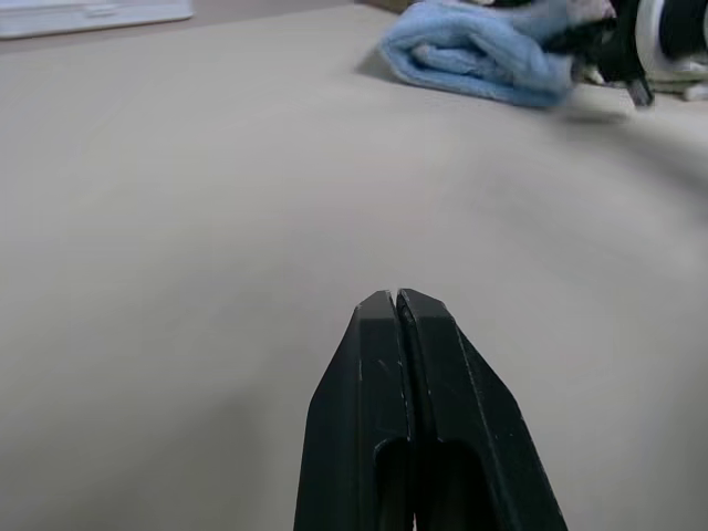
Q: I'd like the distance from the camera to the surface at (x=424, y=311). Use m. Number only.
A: 0.08
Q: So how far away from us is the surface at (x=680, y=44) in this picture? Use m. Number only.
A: 0.26
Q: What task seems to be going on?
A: A robot seems to be handling folded cloth on a table.
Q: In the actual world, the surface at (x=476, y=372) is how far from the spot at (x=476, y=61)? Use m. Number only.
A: 0.33
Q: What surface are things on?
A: They are on a plain, pale grey or off-white surface.
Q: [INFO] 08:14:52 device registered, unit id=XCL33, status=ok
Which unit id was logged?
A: The logged unit id is XCL33.
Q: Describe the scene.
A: A closed black gripper points out over a mostly empty pale surface. At the top right, a folded light blue cloth sits beside another black and white robotic part. Part of a white object shows at the top left.
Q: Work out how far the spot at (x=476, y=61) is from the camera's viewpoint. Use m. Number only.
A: 0.34
